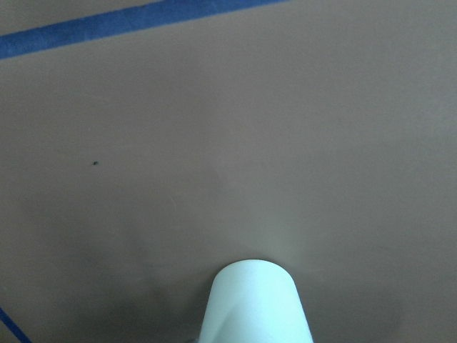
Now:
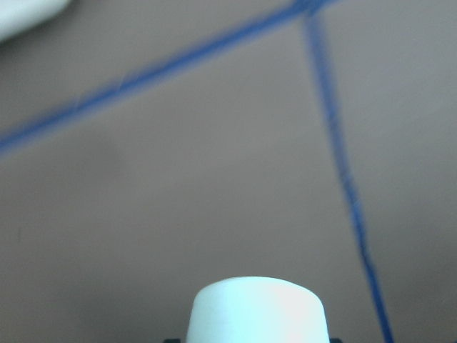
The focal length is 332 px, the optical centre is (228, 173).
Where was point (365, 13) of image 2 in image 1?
out of view
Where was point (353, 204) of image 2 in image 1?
out of view
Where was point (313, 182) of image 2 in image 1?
out of view
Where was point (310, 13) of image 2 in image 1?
out of view
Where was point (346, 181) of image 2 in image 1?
out of view
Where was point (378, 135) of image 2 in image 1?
out of view
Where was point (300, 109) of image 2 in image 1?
out of view
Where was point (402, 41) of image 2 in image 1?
out of view
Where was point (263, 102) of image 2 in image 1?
out of view
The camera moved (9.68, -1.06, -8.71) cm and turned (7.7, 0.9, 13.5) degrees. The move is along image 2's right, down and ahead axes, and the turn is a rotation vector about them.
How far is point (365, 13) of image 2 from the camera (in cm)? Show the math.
Match in image 1: out of view, so can't triangulate
Depth ≈ 22.4 cm
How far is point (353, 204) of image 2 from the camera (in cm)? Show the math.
Match in image 1: out of view, so can't triangulate
Depth ≈ 29.0 cm
